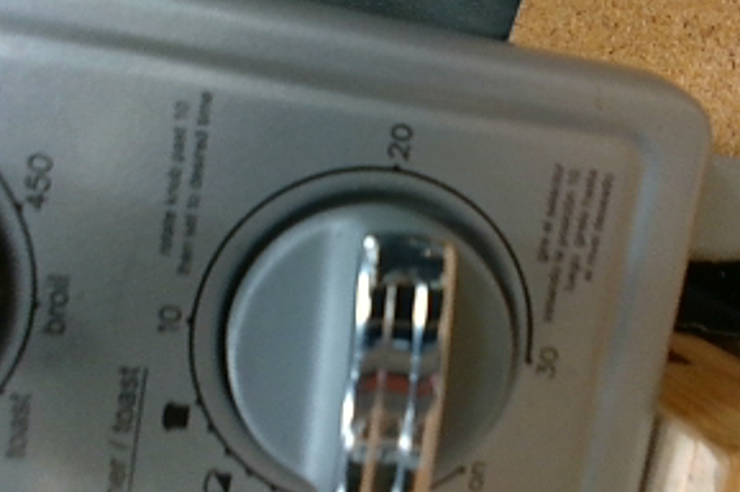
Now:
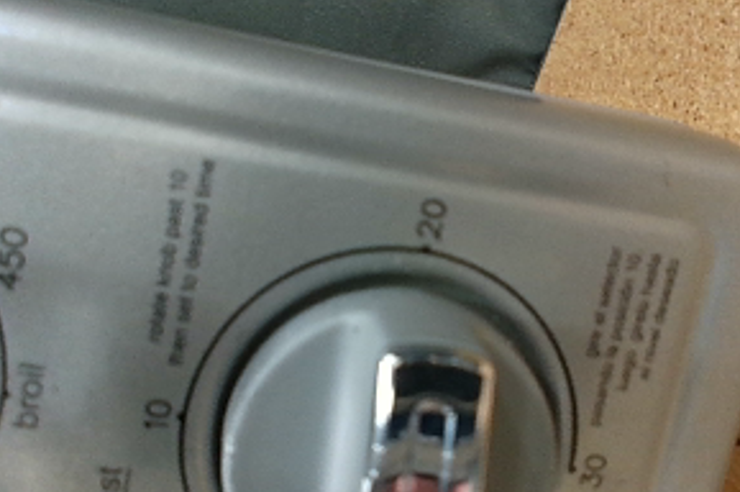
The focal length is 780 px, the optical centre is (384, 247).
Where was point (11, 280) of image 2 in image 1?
[39, 202]
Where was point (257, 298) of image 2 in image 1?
[252, 214]
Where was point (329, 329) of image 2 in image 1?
[315, 235]
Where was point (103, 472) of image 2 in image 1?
[123, 372]
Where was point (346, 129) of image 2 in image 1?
[325, 64]
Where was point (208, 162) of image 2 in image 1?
[206, 94]
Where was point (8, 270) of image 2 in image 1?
[37, 192]
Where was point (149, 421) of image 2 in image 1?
[162, 325]
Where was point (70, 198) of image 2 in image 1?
[88, 128]
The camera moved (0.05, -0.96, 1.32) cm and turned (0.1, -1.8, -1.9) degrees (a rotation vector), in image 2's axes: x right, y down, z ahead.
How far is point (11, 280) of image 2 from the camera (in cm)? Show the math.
Match in image 1: (39, 202)
Lens distortion: small
Without the rotation = (39, 202) rotated by (-0.1, 1.8, 1.9) degrees = (70, 193)
Shift in y = 193 − 280 = -87 px
Pixels from centre = 193 − 247 = -54 px
Depth = (focal length × move down − pixels from centre × move ahead) / shift = (780 × (-0.96) − (-54) × 1.32) / (-87) = (-748.8 − (-71.28)) / (-87) = -677.52 / (-87) = 7.8 cm
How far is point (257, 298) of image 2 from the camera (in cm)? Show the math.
Match in image 1: (252, 214)
Lens distortion: small
Without the rotation = (252, 214) rotated by (-0.1, 1.8, 1.9) degrees = (278, 212)
Shift in y = 212 − 298 = -86 px
Pixels from centre = 212 − 247 = -35 px
Depth = (focal length × move down − pixels from centre × move ahead) / shift = (780 × (-0.96) − (-35) × 1.32) / (-86) = (-748.8 − (-46.2)) / (-86) = -702.6 / (-86) = 8.2 cm
